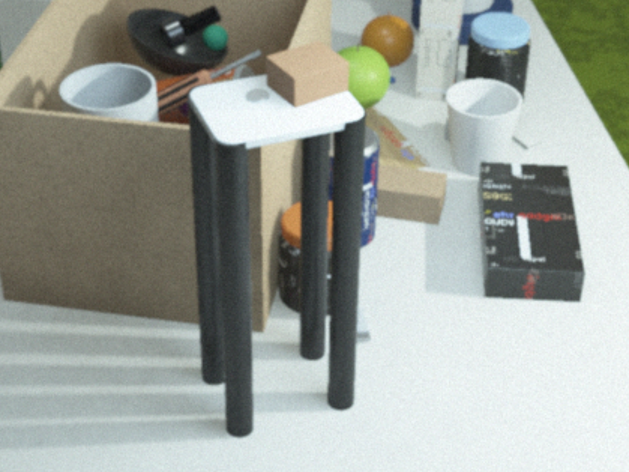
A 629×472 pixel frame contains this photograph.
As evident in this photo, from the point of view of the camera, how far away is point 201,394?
1208mm

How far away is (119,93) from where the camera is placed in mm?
1283

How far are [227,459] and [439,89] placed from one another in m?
0.642

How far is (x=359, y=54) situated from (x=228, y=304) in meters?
0.573

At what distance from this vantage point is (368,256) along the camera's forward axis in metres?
1.377

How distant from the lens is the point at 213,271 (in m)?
1.140

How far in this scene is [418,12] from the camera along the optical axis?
1.753 m

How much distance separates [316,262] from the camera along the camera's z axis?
1178mm

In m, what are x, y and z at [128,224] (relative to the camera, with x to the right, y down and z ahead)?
(-0.171, -0.010, 1.227)

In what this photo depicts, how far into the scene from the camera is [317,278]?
1189 mm

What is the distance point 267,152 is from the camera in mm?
1188

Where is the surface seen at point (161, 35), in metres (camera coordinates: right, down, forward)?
(-0.164, -0.215, 1.429)

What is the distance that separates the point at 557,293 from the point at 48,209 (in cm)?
49.7

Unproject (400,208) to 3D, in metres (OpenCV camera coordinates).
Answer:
(0.091, -0.029, 1.419)

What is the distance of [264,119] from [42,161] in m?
0.279

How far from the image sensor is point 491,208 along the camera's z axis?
1.383 m
